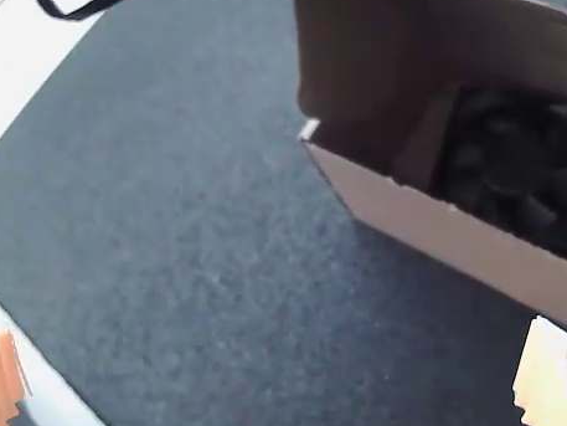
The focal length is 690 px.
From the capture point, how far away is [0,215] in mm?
574

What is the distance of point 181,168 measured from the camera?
1.665 ft

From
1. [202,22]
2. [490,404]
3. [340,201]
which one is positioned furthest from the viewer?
[202,22]

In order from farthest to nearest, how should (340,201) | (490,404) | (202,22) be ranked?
(202,22) → (340,201) → (490,404)

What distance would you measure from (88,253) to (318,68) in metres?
0.251

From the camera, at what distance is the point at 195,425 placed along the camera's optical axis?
39.9 centimetres

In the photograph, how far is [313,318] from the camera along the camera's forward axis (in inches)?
15.96

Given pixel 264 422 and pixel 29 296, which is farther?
pixel 29 296

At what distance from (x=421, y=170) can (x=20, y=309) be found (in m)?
0.324

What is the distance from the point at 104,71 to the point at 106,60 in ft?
0.052

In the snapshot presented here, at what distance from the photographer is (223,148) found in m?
0.500

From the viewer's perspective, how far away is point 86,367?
0.452 m

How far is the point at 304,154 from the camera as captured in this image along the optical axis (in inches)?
18.45

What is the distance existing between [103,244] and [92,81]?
18.9 centimetres

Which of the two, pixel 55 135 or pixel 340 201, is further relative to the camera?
pixel 55 135

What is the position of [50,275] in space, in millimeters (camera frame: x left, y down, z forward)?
(183, 48, 510)

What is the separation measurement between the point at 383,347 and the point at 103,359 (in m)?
0.195

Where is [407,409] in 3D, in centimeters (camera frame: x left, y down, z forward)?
(-6.8, 10.6, 35.5)

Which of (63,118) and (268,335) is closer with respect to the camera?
(268,335)

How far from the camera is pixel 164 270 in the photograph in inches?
18.37

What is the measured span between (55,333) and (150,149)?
162 millimetres

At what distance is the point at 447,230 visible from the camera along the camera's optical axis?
0.335 metres

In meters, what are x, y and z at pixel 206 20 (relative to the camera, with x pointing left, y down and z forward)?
(0.067, -0.172, 0.586)
